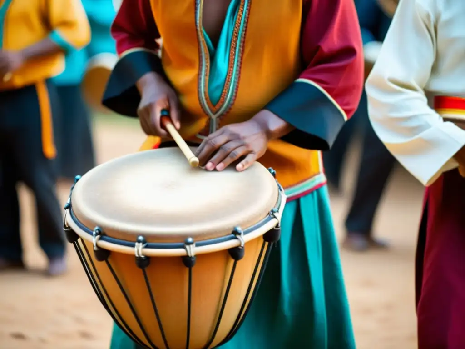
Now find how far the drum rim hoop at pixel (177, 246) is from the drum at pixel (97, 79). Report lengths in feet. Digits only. 7.9
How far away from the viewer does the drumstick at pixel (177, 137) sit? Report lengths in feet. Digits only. 5.3
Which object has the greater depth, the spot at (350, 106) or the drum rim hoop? spot at (350, 106)
